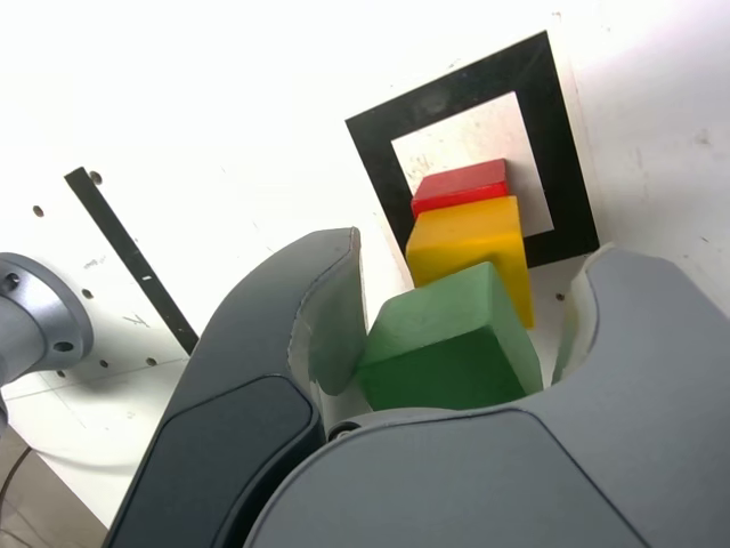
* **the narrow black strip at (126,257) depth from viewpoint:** 30.6 cm
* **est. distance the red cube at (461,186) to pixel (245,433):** 15.2 cm
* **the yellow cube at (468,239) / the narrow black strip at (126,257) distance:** 24.9 cm
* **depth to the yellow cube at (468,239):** 15.6 cm
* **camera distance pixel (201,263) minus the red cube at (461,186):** 9.9 cm
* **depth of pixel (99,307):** 33.7 cm
